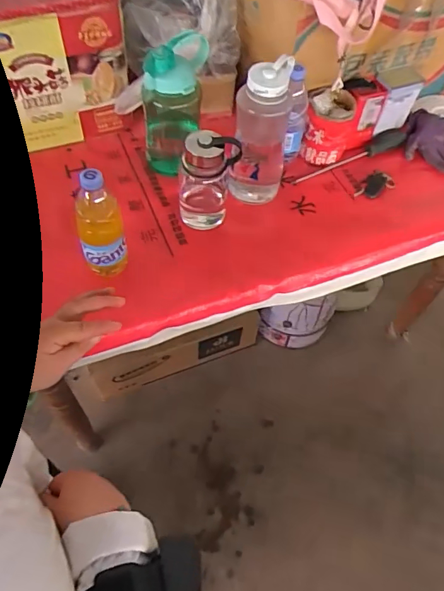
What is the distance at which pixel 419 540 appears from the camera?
4.238ft

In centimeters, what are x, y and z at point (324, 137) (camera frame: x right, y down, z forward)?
(21.3, -33.0, 95.8)

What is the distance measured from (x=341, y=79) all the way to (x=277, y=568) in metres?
1.259

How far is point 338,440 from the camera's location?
1488 millimetres

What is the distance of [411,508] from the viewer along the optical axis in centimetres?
135.2

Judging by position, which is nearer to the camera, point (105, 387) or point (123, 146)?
point (123, 146)

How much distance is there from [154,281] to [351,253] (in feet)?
1.242

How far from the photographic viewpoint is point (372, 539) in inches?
51.20

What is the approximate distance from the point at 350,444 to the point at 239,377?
42.3 centimetres

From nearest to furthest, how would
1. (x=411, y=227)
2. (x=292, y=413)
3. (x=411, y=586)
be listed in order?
1. (x=411, y=227)
2. (x=411, y=586)
3. (x=292, y=413)

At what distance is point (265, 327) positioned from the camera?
1646mm

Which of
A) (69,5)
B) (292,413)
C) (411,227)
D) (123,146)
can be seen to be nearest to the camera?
(69,5)

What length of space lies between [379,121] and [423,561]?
115.1cm

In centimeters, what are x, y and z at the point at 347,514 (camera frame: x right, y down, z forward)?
(36.9, 64.3, 135.2)

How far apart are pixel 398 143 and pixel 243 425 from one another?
3.176ft

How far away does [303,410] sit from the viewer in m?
1.552

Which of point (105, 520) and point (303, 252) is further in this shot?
point (303, 252)

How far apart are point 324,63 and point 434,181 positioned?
35.7cm

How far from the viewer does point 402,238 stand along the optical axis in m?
0.916

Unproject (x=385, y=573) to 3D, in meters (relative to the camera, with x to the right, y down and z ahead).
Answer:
(0.440, 0.747, 1.239)

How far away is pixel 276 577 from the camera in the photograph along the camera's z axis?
4.193 feet

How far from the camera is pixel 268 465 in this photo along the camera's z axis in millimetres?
1459
